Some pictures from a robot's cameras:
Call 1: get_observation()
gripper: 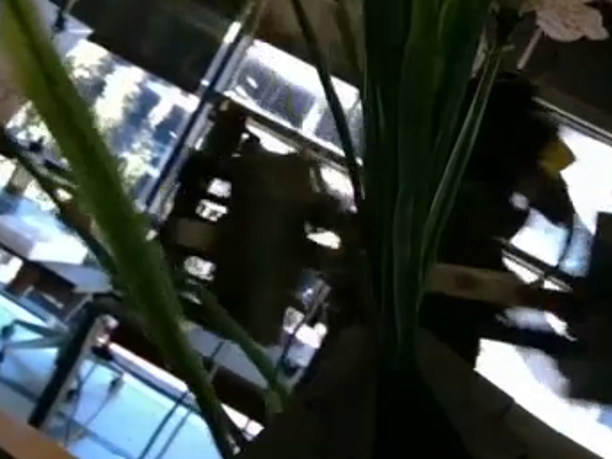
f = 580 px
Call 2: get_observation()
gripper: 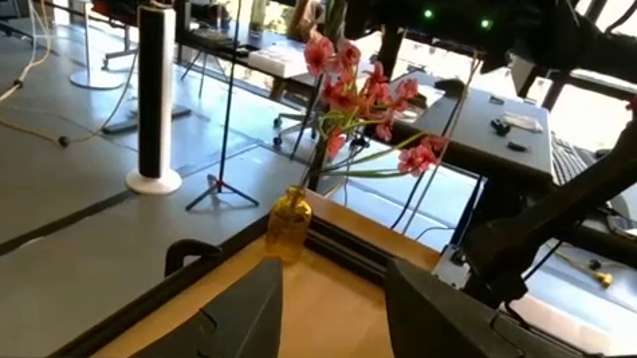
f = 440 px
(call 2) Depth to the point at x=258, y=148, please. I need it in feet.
The range from the camera to the point at x=258, y=148 is 10.1 feet.

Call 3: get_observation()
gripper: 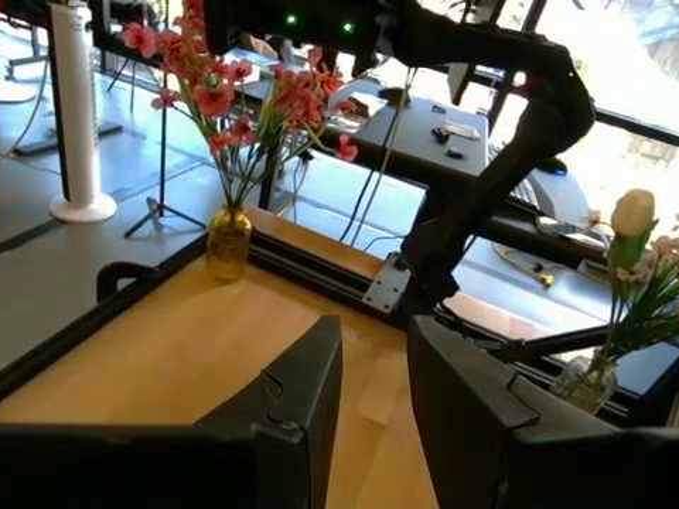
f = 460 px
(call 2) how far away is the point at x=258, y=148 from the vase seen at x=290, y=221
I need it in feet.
Between the vase seen at x=290, y=221 and the point at x=258, y=148, the distance is 8.0 feet.

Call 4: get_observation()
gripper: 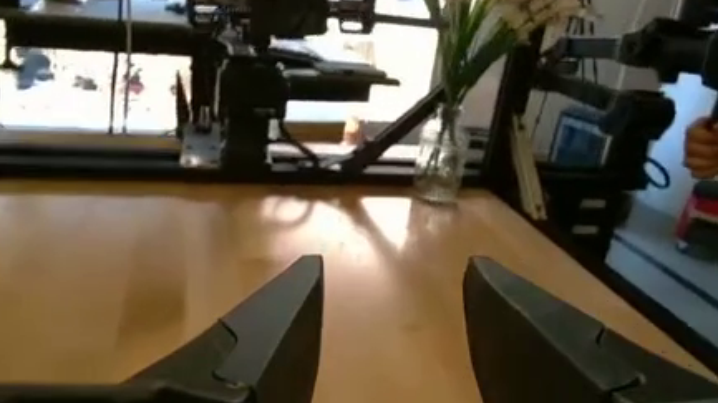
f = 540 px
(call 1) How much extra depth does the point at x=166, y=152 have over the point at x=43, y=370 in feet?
Along the viewing axis, the point at x=166, y=152 lies beyond the point at x=43, y=370 by 2.2 feet.

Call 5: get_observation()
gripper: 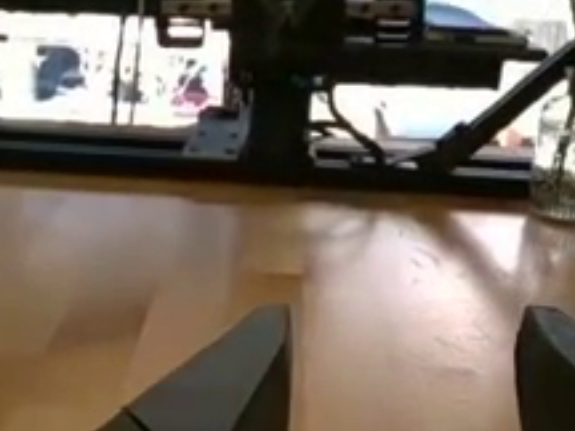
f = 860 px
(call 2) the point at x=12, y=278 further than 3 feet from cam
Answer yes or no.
yes

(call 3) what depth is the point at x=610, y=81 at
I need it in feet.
The z-distance from the camera to the point at x=610, y=81 is 10.0 feet.

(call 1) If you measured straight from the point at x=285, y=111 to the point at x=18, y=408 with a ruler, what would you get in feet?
A straight line from the point at x=285, y=111 to the point at x=18, y=408 would be 6.9 feet long.

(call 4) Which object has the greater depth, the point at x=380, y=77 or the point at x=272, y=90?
Looking at the point at x=380, y=77 and the point at x=272, y=90, the one further back is the point at x=380, y=77.

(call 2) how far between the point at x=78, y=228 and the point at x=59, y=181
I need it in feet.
The actual distance between the point at x=78, y=228 and the point at x=59, y=181 is close to 1.4 feet.

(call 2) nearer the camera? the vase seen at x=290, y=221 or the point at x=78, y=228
Comparing the vase seen at x=290, y=221 and the point at x=78, y=228, the smaller distance from the camera belongs to the vase seen at x=290, y=221.

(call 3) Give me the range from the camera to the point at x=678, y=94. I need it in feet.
The camera sees the point at x=678, y=94 at a depth of 9.7 feet.

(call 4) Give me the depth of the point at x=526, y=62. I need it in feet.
The point at x=526, y=62 appears at a camera distance of 2.4 feet.

